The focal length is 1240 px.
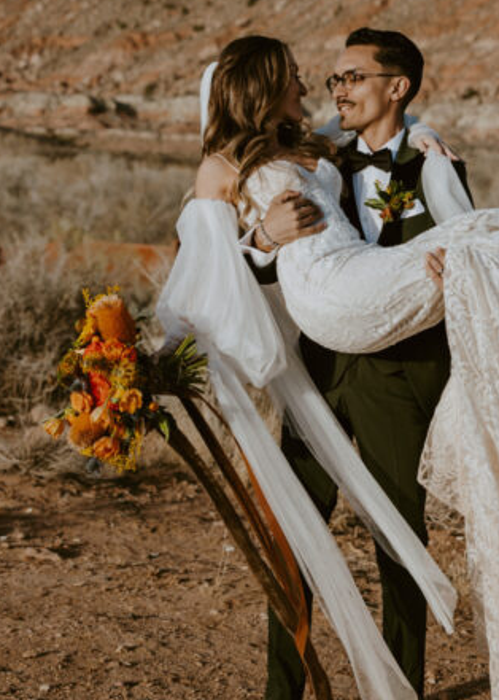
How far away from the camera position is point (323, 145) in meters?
3.47

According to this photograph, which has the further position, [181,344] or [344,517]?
[344,517]

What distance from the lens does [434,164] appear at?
11.6 ft

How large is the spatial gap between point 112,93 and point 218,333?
1793 inches

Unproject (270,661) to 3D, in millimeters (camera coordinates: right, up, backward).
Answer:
(62, -889, -3707)

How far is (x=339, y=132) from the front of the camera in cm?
384

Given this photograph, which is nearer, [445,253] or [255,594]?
[445,253]

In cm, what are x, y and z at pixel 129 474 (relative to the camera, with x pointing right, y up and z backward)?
(-67, -68, -700)

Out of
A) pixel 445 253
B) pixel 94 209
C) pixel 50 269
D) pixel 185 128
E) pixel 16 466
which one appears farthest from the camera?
pixel 185 128

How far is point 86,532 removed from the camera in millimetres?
6097

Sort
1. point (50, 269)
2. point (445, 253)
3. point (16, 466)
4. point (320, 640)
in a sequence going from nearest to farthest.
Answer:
point (445, 253)
point (320, 640)
point (16, 466)
point (50, 269)

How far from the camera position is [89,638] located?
4.79m

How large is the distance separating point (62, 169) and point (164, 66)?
100ft

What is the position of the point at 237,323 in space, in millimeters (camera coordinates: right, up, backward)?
(-31, 71, -3278)

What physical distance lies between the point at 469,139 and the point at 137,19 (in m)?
25.2

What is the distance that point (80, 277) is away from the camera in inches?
379

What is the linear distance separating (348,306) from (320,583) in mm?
742

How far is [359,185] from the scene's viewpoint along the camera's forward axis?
365 cm

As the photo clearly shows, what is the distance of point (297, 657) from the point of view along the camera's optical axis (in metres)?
3.67

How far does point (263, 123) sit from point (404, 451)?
102 cm

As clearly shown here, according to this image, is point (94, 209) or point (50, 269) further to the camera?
point (94, 209)

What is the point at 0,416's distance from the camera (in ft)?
26.8

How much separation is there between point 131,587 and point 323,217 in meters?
2.61
